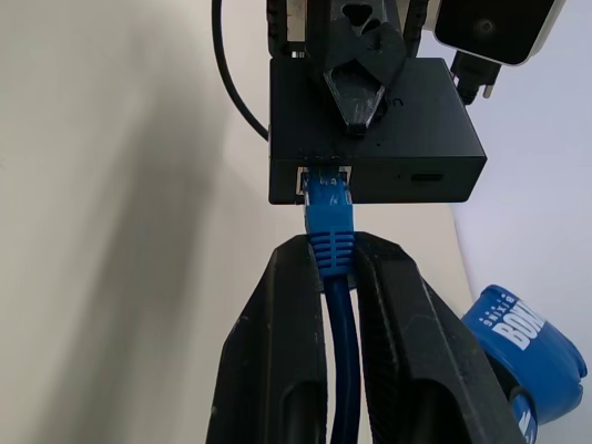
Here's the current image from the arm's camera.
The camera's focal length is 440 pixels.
The camera is separated from the spot at [345, 112] by 106mm.
Looking at the spot at [393, 267] and the spot at [312, 69], what sits nearer the lens is the spot at [393, 267].
The distance of the spot at [312, 69] from the spot at [345, 112] is about 20mm.
Depth comparison of the spot at [141, 196] and the spot at [345, 383]: the farther is the spot at [141, 196].
The spot at [336, 120] is at a depth of 109mm.
The spot at [269, 119] is at a depth of 112mm.
